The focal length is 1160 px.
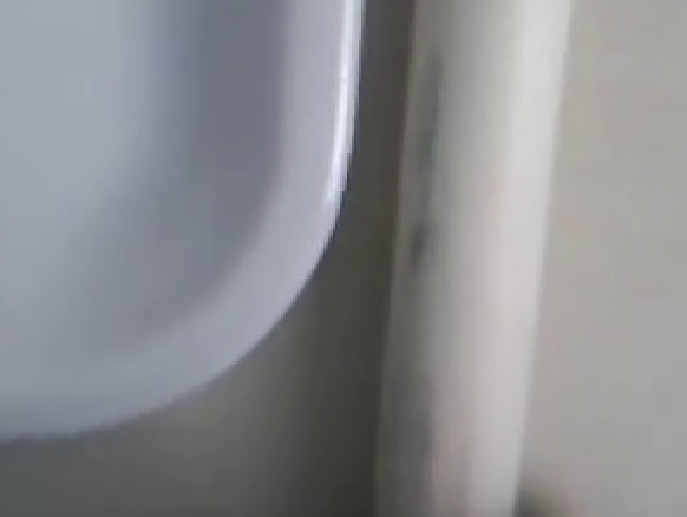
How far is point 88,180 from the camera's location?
0.374 ft

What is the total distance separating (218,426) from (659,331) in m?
0.05

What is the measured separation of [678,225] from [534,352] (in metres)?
0.02

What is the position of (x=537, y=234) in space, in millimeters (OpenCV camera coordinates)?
(19, -2, 113)

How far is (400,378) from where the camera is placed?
0.11 meters

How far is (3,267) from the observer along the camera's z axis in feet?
0.38

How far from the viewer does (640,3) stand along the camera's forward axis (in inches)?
4.32

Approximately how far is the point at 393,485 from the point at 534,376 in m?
0.02

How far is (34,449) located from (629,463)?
0.201 ft

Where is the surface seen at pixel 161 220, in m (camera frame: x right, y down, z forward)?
(-0.017, -0.004, 0.112)

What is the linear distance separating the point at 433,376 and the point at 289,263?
0.02 m

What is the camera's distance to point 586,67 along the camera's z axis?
111mm

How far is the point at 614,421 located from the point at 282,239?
1.54 inches

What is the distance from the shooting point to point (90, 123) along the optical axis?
0.371 feet

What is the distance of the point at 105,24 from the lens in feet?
0.36

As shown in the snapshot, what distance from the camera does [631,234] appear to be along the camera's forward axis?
0.376ft

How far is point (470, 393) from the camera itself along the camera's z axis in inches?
4.48

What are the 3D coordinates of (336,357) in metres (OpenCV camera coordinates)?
(-0.001, 0.010, 0.118)
